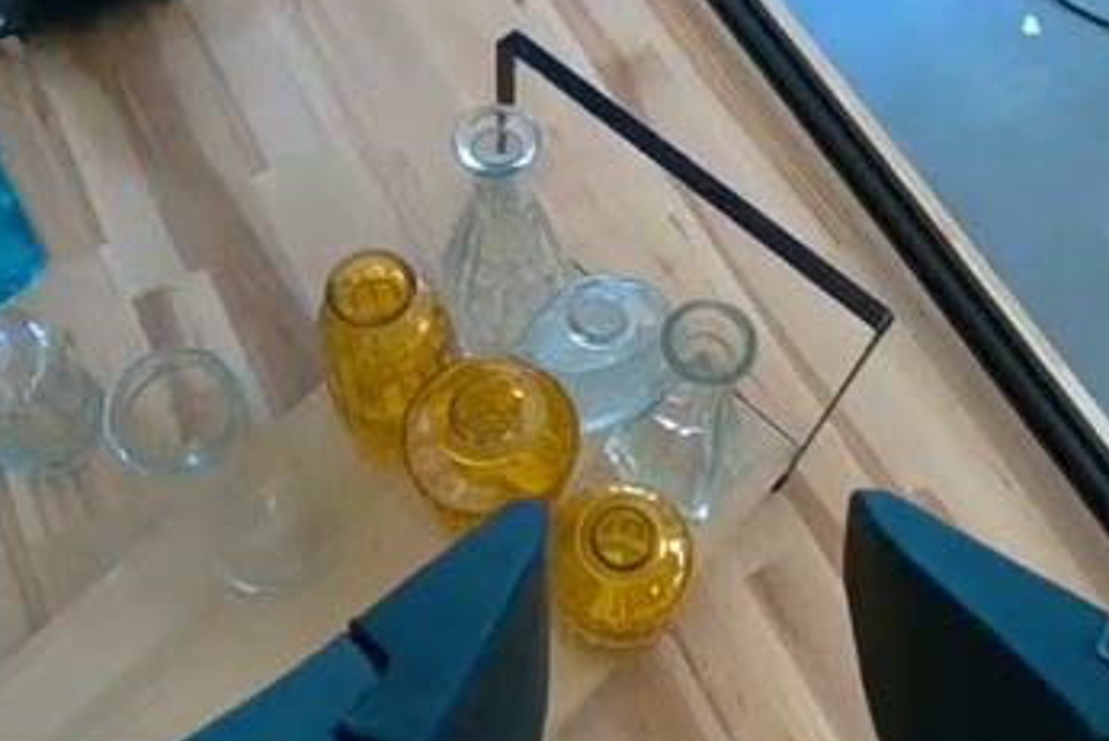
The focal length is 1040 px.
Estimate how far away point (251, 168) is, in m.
0.620
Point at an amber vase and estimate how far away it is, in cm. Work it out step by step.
Pixel: (386, 344)
Edge pixels: (327, 363), (453, 340)
Size in the image = √((453 - 327)² + (363 - 340)²) = 128 px
Real size ≈ 5.3 cm
Distance = focal length × real size / size in the image = 1040 × 5.3 / 128 = 43.1 cm
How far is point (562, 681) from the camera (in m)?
0.458
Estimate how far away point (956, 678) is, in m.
0.078
